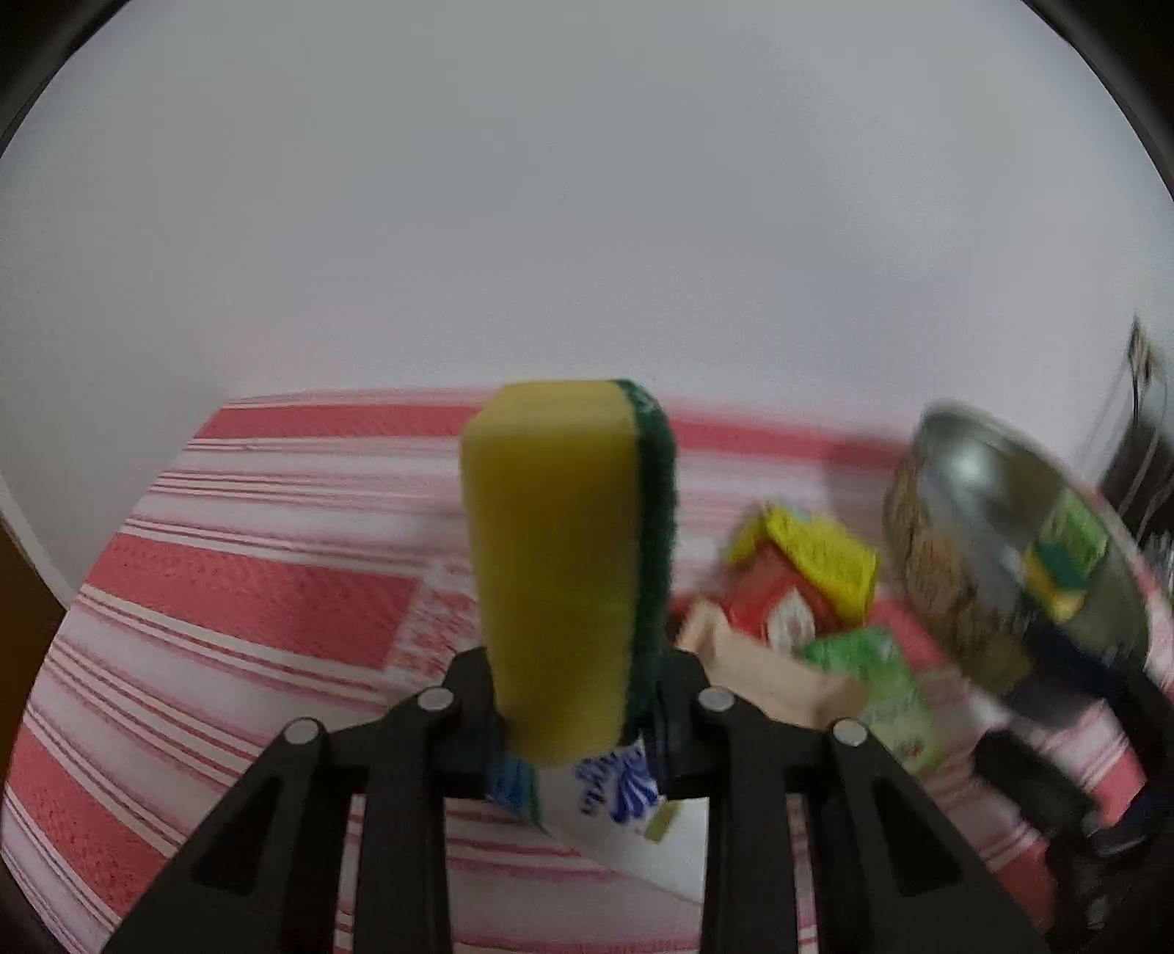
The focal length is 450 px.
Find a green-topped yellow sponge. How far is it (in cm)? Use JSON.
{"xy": [569, 488], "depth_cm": 5.8}
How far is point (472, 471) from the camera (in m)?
0.059
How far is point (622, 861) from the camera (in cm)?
9.6
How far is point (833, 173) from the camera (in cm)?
23.1
